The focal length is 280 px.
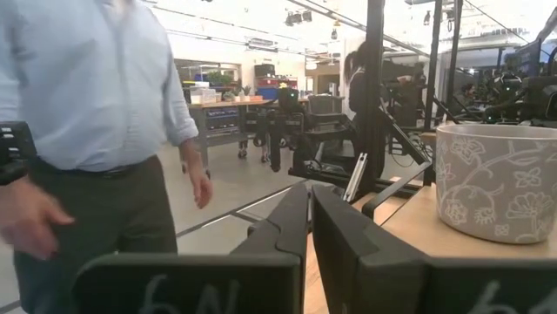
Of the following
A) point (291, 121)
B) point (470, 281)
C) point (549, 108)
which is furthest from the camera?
point (291, 121)

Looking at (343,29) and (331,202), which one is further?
(343,29)

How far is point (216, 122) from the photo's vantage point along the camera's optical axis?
3.514 m

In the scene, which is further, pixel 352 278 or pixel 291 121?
pixel 291 121

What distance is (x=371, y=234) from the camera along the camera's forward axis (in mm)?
67

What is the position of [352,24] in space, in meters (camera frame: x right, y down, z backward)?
(1.207, -2.112, -4.515)

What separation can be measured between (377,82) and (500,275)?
0.770 meters

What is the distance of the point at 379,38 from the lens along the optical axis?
710 mm

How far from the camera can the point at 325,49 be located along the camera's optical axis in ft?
15.134

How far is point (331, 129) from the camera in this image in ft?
3.112

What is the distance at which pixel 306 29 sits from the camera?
459.1cm

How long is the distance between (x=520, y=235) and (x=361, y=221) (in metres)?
0.256

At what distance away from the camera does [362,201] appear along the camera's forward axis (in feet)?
2.379

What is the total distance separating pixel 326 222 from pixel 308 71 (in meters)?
4.849

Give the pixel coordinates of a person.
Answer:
(96,122)

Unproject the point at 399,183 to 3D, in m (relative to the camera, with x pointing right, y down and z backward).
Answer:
(0.133, 0.030, -0.306)

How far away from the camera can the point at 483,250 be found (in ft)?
0.759

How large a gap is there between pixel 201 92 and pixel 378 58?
3006 millimetres
